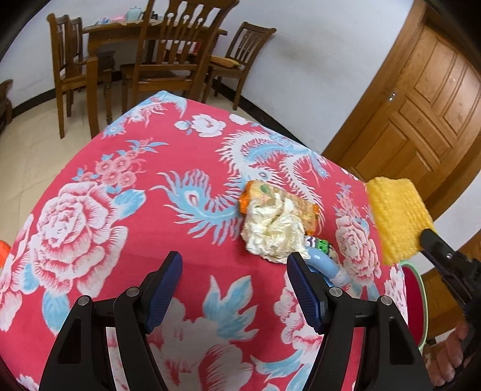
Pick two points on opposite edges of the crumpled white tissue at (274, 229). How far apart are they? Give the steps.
True size ≈ 5.2 cm
Opposite edges: (241, 237), (302, 224)
Size in pixels = √((302 - 241)² + (237 - 224)²) = 62 px
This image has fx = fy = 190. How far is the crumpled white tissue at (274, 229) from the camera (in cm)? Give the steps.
Distance = focal length × true size / size in pixels = 190 × 5.2 / 62 = 15.9 cm
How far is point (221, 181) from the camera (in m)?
0.22
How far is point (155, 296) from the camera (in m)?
0.07
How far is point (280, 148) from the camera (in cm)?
31.7
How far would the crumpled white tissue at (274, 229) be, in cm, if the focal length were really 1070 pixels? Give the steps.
Distance = focal length × true size / size in pixels = 1070 × 5.2 / 62 = 89.7 cm
